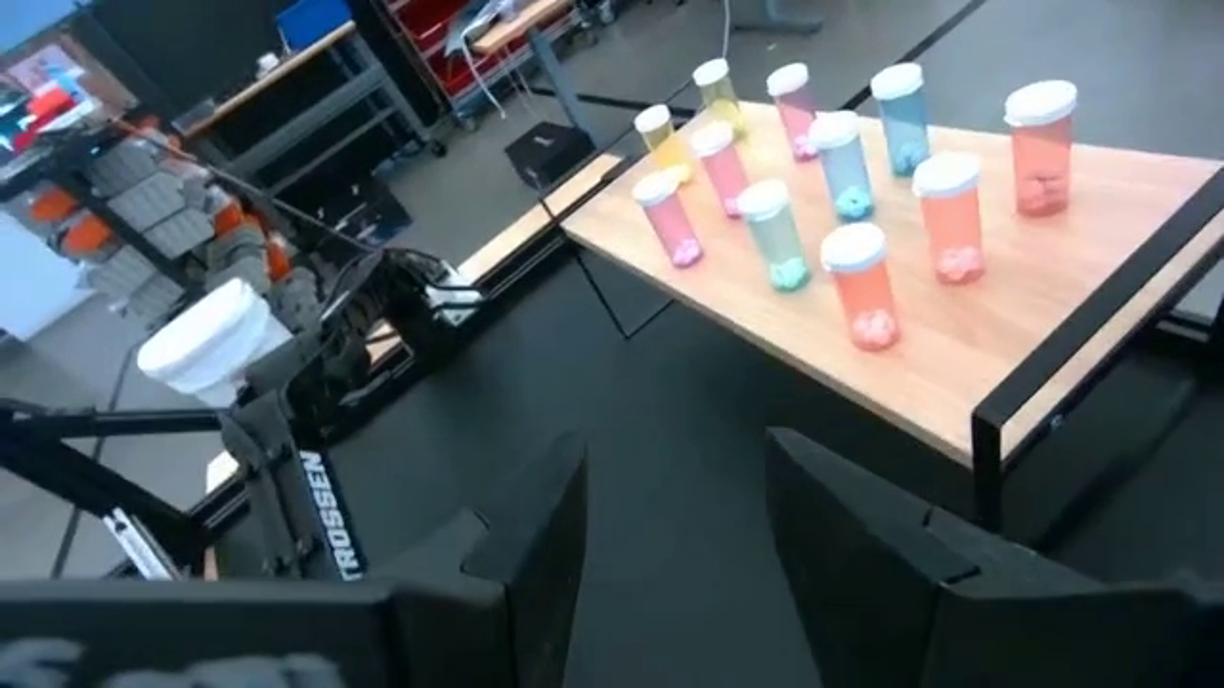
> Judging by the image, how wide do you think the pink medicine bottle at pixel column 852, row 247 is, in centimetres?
2.3
